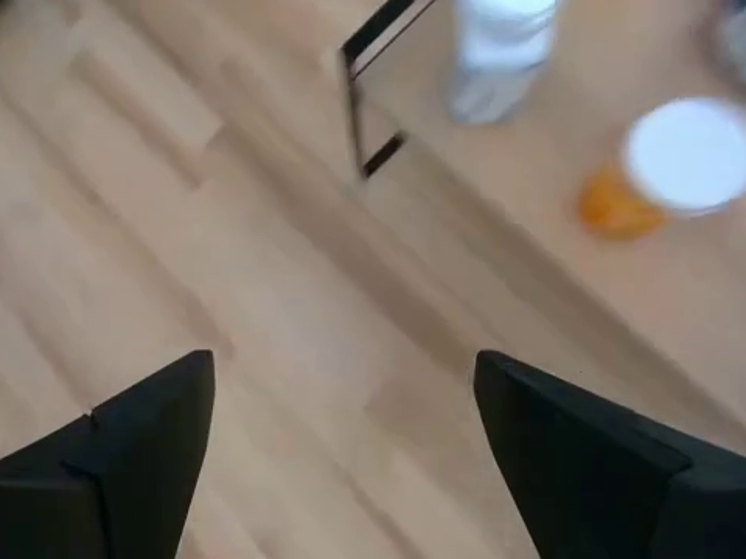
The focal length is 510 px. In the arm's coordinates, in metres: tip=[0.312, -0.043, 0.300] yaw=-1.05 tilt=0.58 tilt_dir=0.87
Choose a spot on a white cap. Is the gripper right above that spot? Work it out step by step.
White cap: pixel (695, 152)
Where the gripper would land: (398, 373)
Error right in the image ≈ 0.126 m
Error up in the image ≈ 0.085 m
Image right, in the arm's axes = (cos(yaw), sin(yaw)) = (cos(-1.05), sin(-1.05)) = (0.498, -0.867)
Image up, in the arm's axes = (-sin(yaw), cos(yaw)) = (0.867, 0.498)
Move = error right * image right + error up * image up = 0.126 * (0.498, -0.867) + 0.085 * (0.867, 0.498) = (0.136, -0.067) m
New position = tip + move = (0.312, -0.043) + (0.136, -0.067) = (0.448, -0.110) m
Distance to move = sqrt(0.136^2 + (-0.067)^2) = 0.152 m
Lined up (within 0.02 m)? 0.152 >= 0.02, so no
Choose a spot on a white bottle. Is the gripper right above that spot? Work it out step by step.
White bottle: pixel (504, 25)
Where the gripper would land: (398, 373)
Error right in the image ≈ 0.055 m
Error up in the image ≈ 0.140 m
Image right, in the arm's axes = (cos(yaw), sin(yaw)) = (cos(-1.05), sin(-1.05)) = (0.498, -0.867)
Image up, in the arm's axes = (-sin(yaw), cos(yaw)) = (0.867, 0.498)
Move = error right * image right + error up * image up = 0.055 * (0.498, -0.867) + 0.140 * (0.867, 0.498) = (0.149, 0.022) m
New position = tip + move = (0.312, -0.043) + (0.149, 0.022) = (0.461, -0.021) m
Distance to move = sqrt(0.149^2 + 0.022^2) = 0.151 m
Lined up (within 0.02 m)? 0.151 >= 0.02, so no
